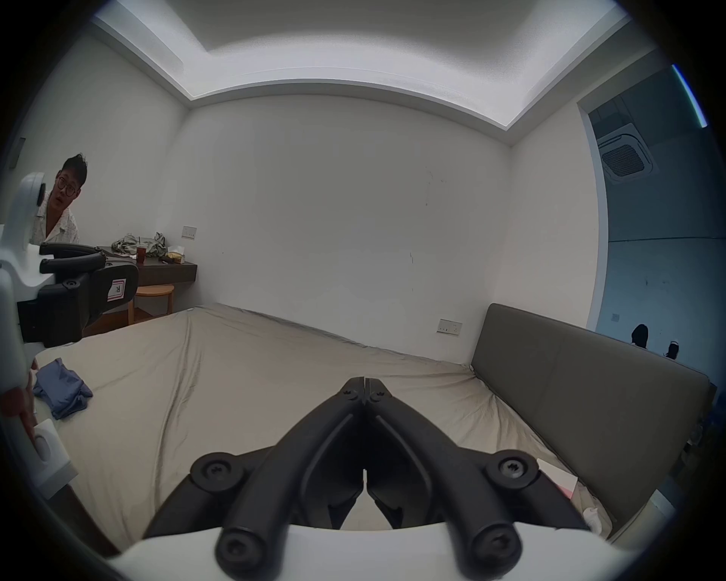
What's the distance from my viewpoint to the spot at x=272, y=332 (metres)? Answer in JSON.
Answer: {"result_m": 1.231}
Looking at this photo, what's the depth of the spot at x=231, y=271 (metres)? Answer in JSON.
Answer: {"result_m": 1.434}
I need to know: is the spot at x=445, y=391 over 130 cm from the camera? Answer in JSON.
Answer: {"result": false}
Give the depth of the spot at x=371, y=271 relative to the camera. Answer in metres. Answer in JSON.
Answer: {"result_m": 1.420}
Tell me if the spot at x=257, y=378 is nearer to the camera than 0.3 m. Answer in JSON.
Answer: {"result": false}
